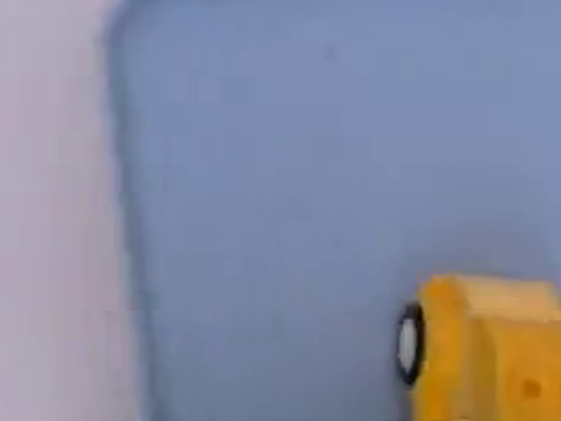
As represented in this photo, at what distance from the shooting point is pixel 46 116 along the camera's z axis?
267 mm

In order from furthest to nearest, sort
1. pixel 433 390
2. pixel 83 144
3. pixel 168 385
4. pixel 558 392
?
pixel 83 144
pixel 168 385
pixel 433 390
pixel 558 392

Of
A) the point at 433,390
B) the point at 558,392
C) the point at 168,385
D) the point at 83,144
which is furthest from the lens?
the point at 83,144

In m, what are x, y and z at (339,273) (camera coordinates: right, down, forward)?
(0.022, 0.023, 0.261)

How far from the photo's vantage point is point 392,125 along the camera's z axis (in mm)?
280

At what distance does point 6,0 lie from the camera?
10.95 inches

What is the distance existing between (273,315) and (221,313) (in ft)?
0.059

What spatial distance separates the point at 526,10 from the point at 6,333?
0.784 ft

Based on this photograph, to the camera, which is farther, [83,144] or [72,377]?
[83,144]

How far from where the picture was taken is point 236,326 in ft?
0.824

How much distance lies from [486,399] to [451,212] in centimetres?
9.3

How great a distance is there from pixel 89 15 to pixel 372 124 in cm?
11.3

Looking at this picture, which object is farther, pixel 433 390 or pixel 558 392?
pixel 433 390

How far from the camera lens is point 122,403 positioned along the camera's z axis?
0.242m

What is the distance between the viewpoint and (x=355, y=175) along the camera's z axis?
27.3cm

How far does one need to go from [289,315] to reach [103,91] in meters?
0.106

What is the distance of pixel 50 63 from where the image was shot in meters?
0.273

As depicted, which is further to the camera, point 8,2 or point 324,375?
point 8,2

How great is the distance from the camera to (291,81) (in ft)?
0.919

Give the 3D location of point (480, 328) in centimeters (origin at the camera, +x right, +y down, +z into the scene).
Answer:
(6.0, 3.5, 20.9)

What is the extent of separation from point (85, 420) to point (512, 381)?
0.453 ft

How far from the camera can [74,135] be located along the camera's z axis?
267 millimetres

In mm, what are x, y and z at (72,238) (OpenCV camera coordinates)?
(-71, 10, 256)
